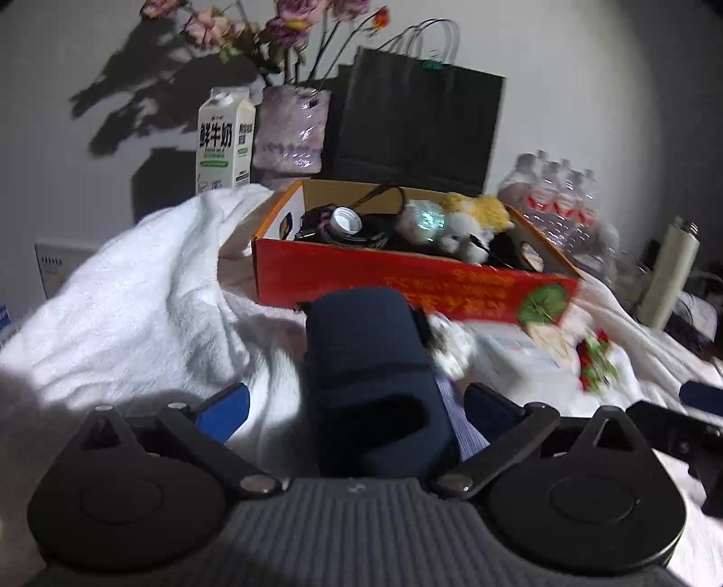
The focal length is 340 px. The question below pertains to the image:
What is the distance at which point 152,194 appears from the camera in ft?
2.100

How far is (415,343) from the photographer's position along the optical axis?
0.190 m

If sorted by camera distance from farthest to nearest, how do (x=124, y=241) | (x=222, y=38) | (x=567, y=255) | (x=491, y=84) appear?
(x=567, y=255), (x=491, y=84), (x=222, y=38), (x=124, y=241)

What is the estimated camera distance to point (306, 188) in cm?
45.9

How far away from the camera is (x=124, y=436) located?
0.066 m

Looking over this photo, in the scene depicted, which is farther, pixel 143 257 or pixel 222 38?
pixel 222 38

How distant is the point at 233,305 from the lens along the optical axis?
0.927ft

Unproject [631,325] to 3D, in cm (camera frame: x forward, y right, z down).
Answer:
(29.8, 31.8, 2.8)

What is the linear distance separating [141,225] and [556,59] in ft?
2.488

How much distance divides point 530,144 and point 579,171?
0.131m

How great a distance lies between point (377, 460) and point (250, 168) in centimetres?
51.1

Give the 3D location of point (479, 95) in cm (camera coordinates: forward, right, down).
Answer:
(43.5, 19.0, -32.4)

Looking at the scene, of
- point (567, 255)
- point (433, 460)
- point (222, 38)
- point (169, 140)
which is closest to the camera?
point (433, 460)

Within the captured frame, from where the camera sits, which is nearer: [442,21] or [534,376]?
[534,376]

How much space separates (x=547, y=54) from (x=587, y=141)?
0.202 metres

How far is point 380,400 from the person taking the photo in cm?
16.6

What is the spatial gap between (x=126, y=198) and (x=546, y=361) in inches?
34.01

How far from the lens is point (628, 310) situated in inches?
15.02

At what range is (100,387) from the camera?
167 mm

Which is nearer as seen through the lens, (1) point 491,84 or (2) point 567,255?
(1) point 491,84

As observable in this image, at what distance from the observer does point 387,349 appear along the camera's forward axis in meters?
0.185

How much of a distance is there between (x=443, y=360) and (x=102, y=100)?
2.968 ft

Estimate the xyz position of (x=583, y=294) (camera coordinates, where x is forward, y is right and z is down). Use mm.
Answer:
(364, 287, -10)
